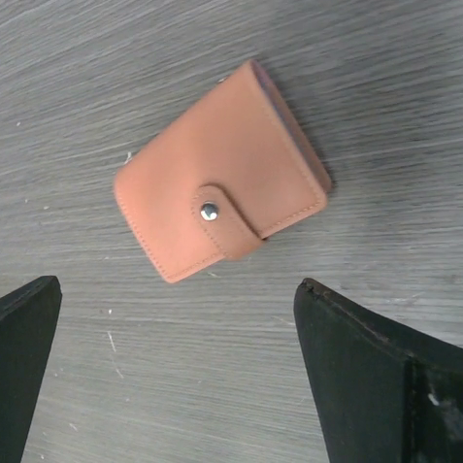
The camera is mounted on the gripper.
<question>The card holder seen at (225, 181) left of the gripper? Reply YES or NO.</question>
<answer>NO</answer>
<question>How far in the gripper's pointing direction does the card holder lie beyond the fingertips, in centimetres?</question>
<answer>7.3</answer>
